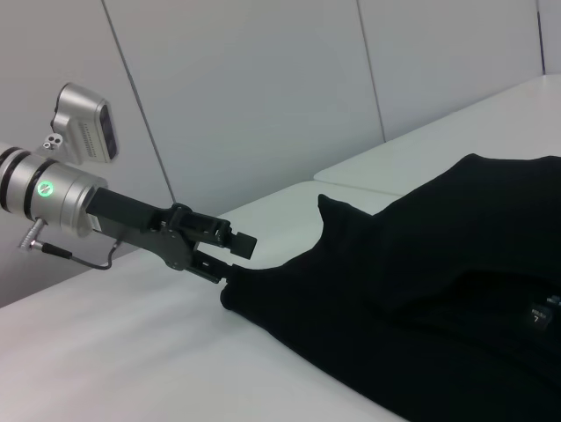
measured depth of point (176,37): 31.3 inches
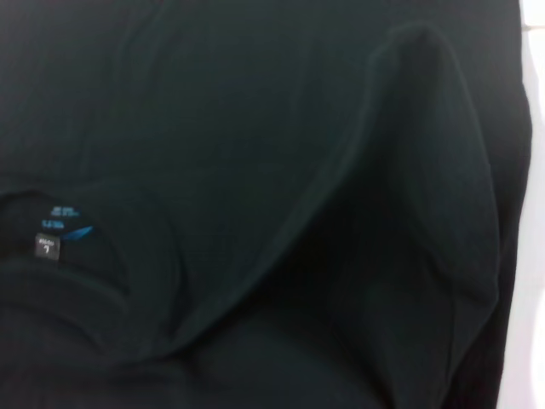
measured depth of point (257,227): 10.9 inches
